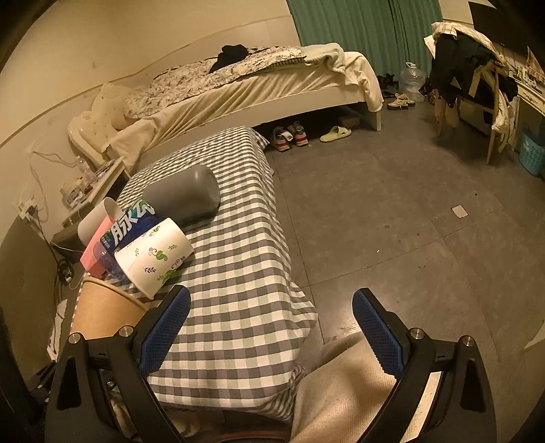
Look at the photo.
Operator: So how far away from us is the white leaf-print cup at (155, 255) in this picture in cm? Just the number.
Robot: 19.9
Operator: Give an estimate of the distance between the grey cylinder at (183, 194) and the white leaf-print cup at (155, 255). (Unit: cm) Just the number.
Robot: 9.1
Operator: I want to know how far the grey cylinder at (183, 194) is from the camera. (Unit: cm) Just the number.
Robot: 25.3
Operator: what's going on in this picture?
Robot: a gripper is next to a table with a checkered cloth and several items on it, in a room with a bed, some shoes on the floor and a chair with clothes piled on it.
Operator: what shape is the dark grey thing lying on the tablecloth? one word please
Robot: cylindrical
Operator: Checking: how far is pixel (209, 365) from my camera right now in cm? Just the number.
Robot: 15.5
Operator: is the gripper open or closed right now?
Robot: the gripper is open.
